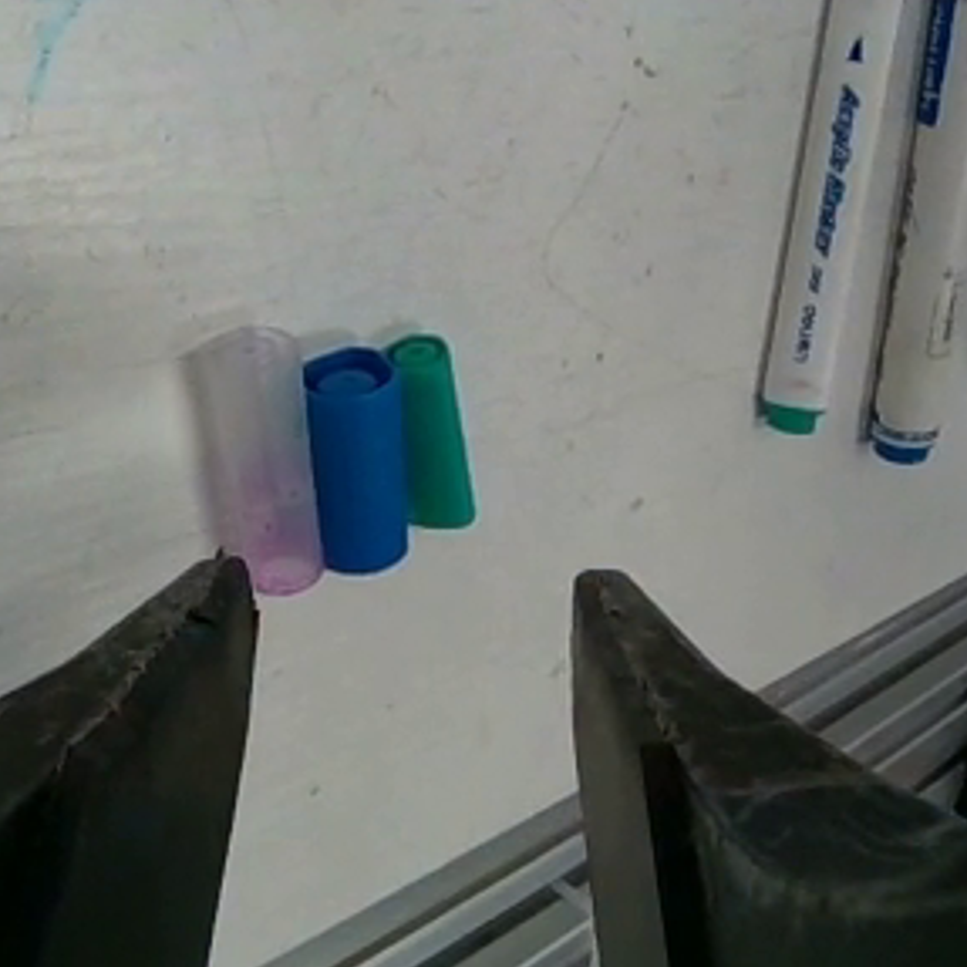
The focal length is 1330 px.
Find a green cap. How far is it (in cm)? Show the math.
Position in the image: (432, 432)
Edge pixels: (418, 333), (444, 527)
Span in pixels = sqrt((444 - 418)^2 + (527 - 333)^2) = 196 px
Real span ≈ 3.2 cm
Depth = focal length * real span / span in pixels = 1330 * 3.2 / 196 = 21.7 cm
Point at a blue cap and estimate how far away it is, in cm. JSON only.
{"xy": [355, 463], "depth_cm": 19.2}
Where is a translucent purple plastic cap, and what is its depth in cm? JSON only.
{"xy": [254, 456], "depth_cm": 19.2}
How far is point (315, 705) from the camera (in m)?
0.224
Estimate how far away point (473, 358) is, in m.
0.219
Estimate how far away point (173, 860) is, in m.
0.117
